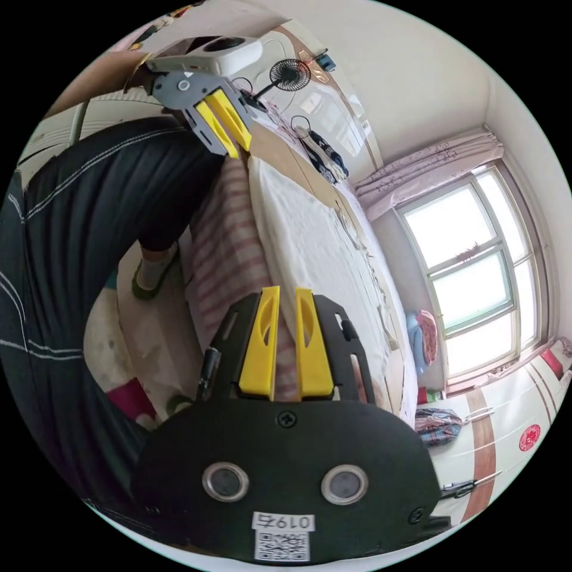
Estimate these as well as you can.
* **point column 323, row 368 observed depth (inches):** 2.7
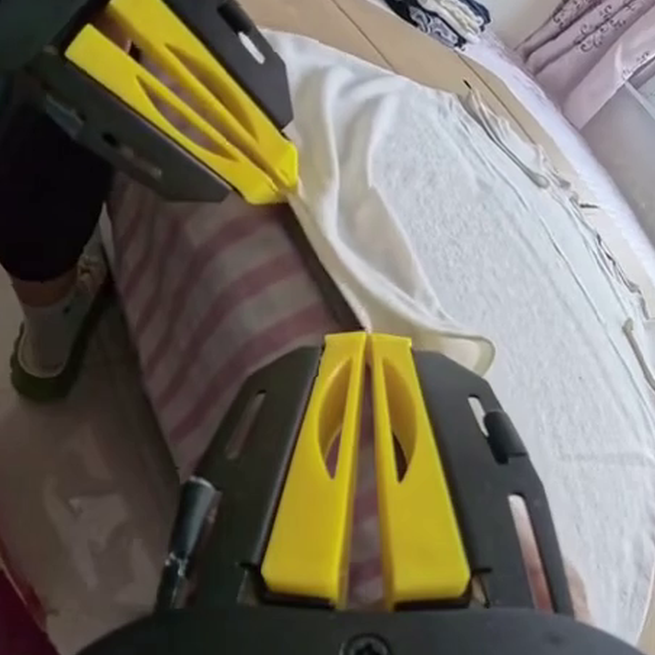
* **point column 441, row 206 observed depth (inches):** 16.5
